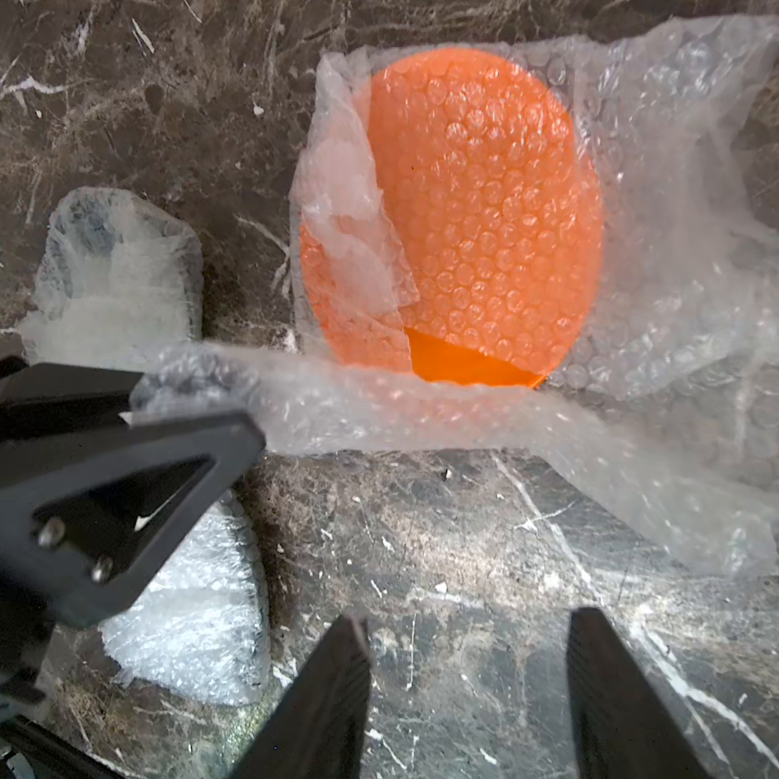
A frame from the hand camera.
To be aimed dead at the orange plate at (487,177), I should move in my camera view up.
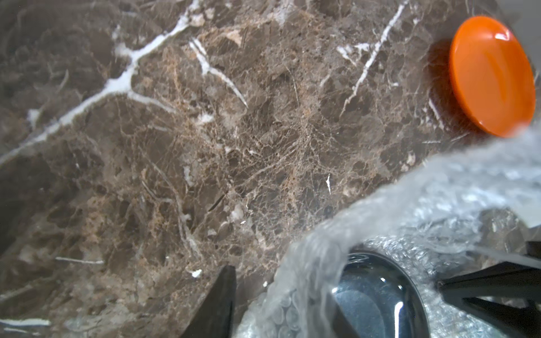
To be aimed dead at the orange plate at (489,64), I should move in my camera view up.
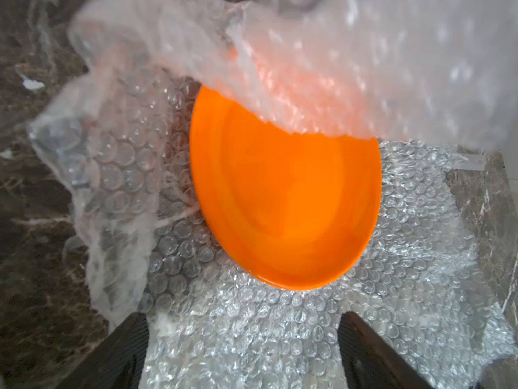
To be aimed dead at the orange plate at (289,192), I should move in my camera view up.
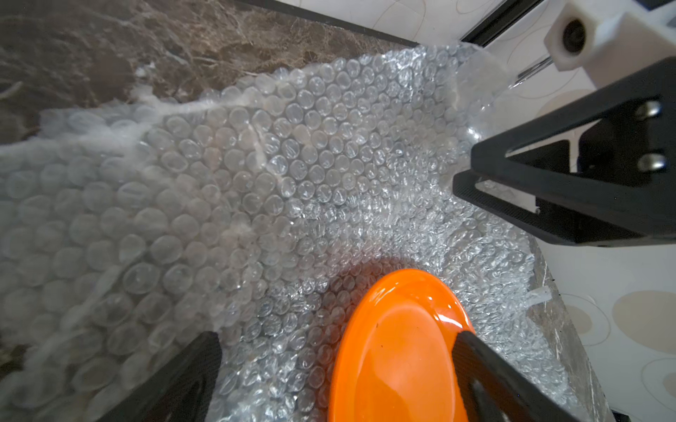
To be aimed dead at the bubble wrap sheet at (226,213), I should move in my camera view up.
